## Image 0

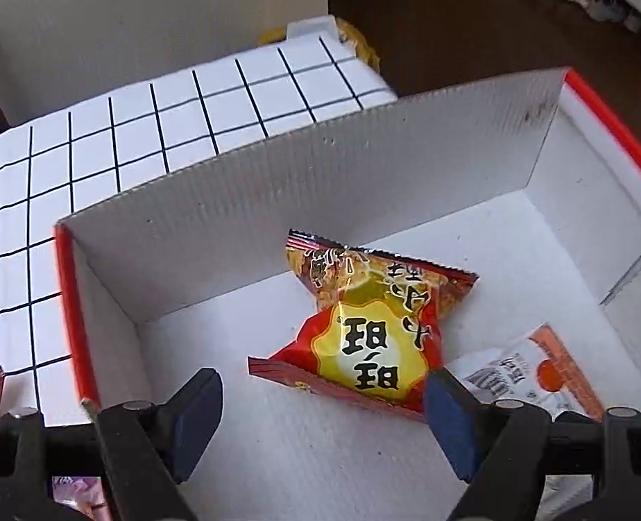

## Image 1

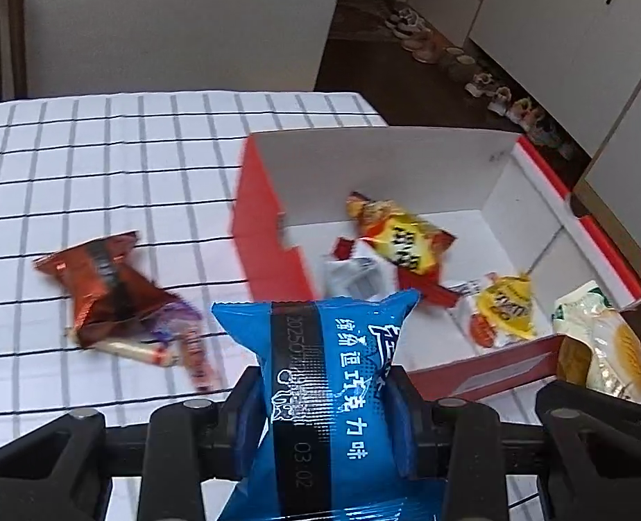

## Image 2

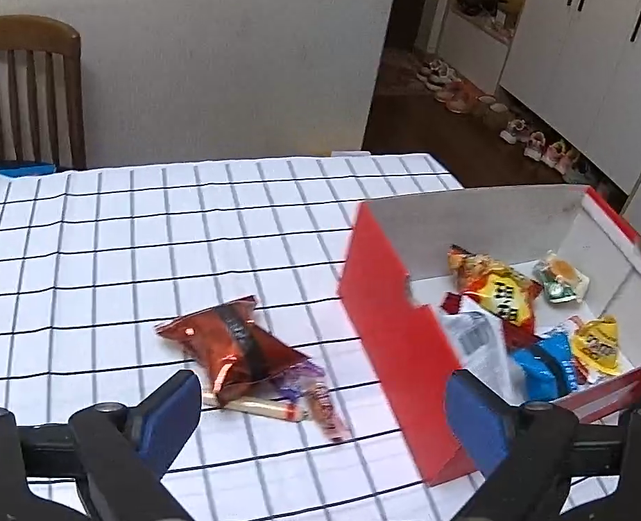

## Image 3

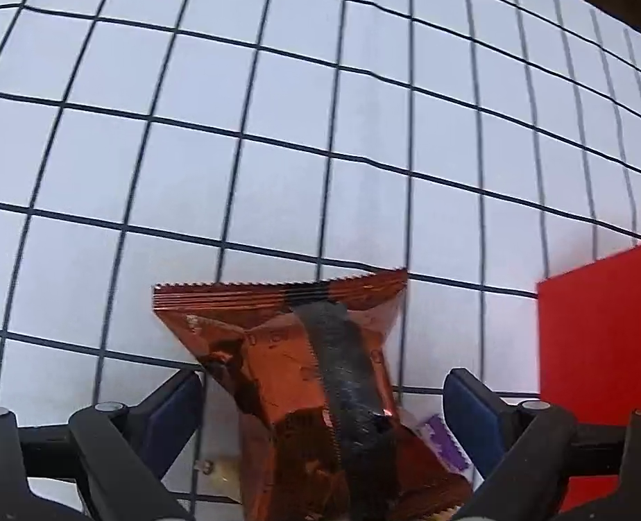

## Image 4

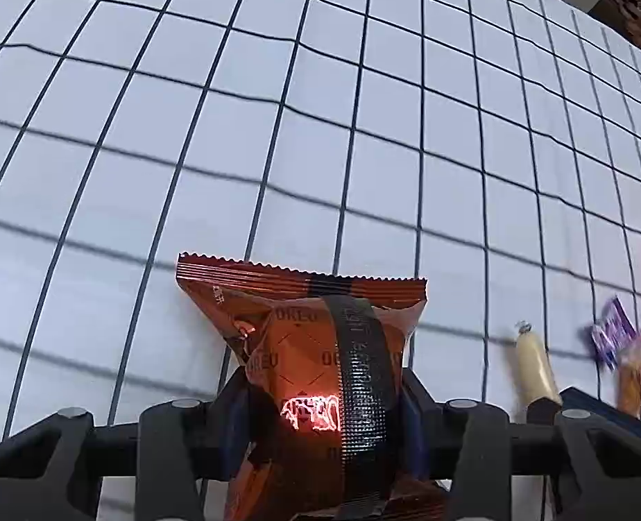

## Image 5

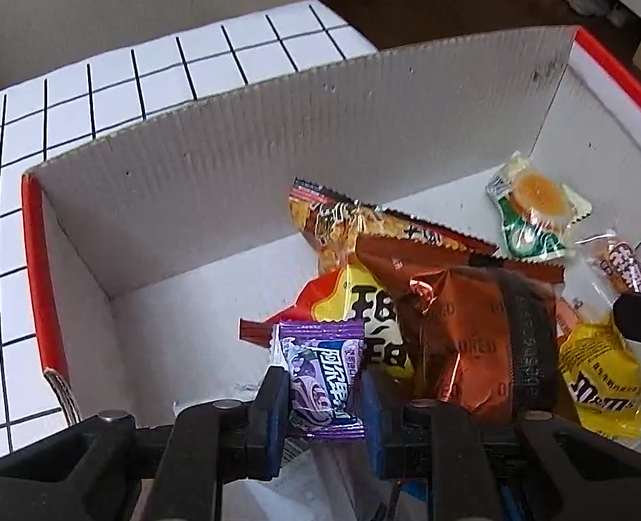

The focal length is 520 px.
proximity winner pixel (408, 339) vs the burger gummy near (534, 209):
Pixel (408, 339)
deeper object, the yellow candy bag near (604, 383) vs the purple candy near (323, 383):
The yellow candy bag
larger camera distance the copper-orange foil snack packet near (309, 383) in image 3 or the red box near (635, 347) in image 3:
The red box
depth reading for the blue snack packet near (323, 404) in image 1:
115 millimeters
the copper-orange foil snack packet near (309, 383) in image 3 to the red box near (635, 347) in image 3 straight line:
129 millimeters
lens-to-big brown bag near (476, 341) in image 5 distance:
147 millimeters
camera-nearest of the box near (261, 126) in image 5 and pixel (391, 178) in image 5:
The box near (261, 126) in image 5
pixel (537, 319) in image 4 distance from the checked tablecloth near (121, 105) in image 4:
227 millimeters
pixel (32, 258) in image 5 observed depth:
158 millimeters
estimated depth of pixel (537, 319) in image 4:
245 millimeters
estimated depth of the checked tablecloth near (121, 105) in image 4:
220 millimeters
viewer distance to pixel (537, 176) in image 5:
269 millimeters
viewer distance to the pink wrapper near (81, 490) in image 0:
238 millimeters
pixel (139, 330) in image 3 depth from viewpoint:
177 millimeters
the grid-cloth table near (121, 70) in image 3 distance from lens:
198 millimeters
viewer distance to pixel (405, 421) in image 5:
103 millimeters
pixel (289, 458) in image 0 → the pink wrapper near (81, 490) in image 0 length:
116 millimeters
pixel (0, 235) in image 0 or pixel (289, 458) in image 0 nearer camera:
Pixel (289, 458) in image 0
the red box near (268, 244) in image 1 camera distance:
353 millimeters
